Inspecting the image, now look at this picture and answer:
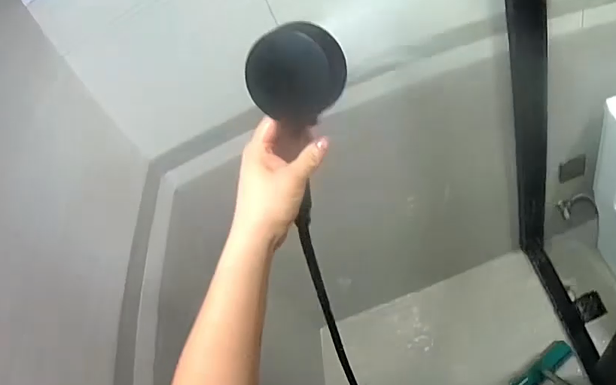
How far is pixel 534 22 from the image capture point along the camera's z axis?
2.604ft

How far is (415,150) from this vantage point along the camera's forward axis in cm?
108.4

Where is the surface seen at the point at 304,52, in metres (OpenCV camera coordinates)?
(-0.007, -0.117, 0.378)

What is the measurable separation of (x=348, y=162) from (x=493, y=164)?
0.392 metres

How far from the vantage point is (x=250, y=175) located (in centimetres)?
42.9

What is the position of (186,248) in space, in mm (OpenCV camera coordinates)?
(-267, 114, 976)

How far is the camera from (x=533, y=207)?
1.286m

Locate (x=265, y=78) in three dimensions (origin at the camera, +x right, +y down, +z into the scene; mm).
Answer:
(-40, -99, 399)

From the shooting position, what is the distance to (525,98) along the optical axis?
0.973 m

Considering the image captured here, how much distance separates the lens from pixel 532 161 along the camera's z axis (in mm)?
1134

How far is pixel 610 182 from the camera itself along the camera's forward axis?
1090 mm

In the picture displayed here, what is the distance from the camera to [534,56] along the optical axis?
876mm

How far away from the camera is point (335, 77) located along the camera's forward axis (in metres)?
0.382
